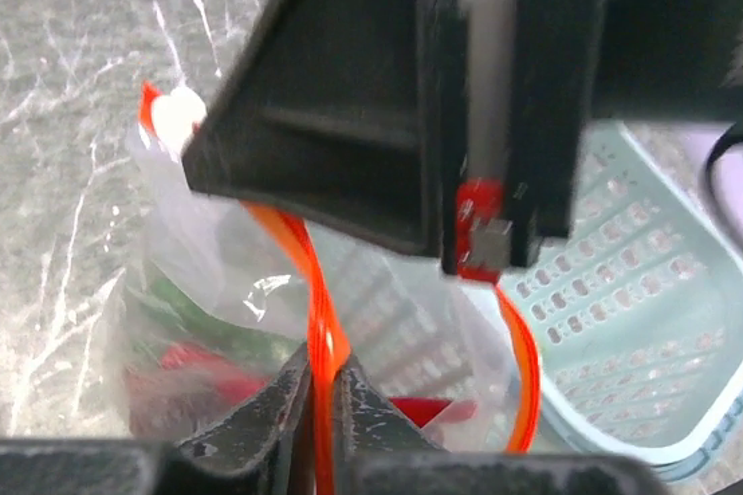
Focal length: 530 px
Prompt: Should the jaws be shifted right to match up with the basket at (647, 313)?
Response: Yes

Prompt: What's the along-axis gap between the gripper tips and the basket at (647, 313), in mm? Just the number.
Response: 141

